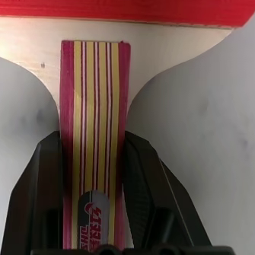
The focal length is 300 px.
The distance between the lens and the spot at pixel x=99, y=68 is 11 centimeters.
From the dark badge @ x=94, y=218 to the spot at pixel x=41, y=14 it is 8 centimeters.
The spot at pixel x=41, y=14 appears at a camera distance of 11 centimeters.
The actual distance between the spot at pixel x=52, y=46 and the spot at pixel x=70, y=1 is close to 2 centimeters.
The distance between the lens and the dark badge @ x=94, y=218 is 12 centimeters.
